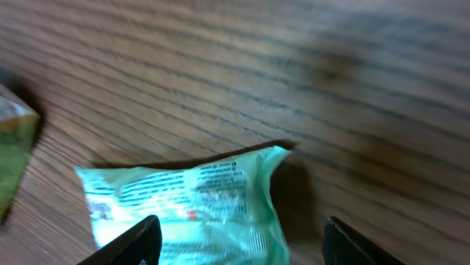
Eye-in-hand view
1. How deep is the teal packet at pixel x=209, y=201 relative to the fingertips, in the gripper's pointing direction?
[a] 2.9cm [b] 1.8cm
a
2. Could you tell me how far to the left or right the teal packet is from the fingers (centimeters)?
left: 1.6cm
